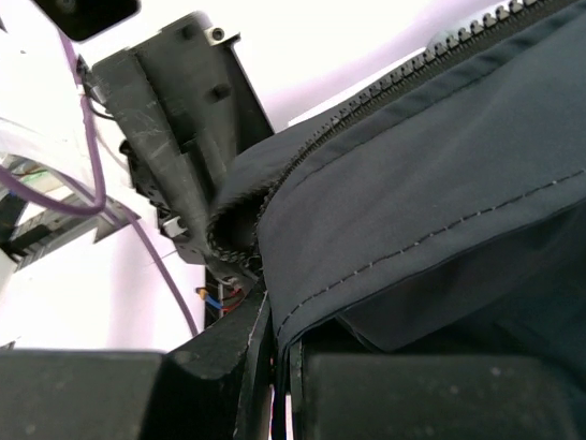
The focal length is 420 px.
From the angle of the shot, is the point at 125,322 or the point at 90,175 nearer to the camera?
the point at 90,175

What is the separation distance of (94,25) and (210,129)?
0.093m

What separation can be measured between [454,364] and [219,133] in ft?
0.578

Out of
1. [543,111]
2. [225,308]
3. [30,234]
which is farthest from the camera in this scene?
[30,234]

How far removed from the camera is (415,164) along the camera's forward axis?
3.48 inches

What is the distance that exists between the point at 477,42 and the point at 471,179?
3.8 centimetres

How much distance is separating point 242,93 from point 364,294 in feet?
0.556

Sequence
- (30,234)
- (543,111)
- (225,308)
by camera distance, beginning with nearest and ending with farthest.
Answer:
(543,111), (225,308), (30,234)

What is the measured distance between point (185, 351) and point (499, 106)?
7.9cm

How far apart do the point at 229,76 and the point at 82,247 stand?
0.729 meters

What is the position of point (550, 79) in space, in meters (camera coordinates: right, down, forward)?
(0.052, -0.028, 0.084)

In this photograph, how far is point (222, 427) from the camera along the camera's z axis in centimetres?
5.9

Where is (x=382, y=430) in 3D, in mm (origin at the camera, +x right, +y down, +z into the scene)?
(6, 15, 30)

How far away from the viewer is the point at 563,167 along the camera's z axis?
0.074 meters

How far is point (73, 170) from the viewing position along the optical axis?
391 mm

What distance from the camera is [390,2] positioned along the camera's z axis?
2.123 feet

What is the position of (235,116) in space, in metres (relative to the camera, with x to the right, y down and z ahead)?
(-0.027, -0.049, 0.203)

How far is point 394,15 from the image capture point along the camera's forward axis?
65.8 cm

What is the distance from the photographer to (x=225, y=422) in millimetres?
61

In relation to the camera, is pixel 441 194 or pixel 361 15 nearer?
pixel 441 194

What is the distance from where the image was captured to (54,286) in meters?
0.776

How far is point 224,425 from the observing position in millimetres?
60

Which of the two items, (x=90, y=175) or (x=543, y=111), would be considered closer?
(x=543, y=111)
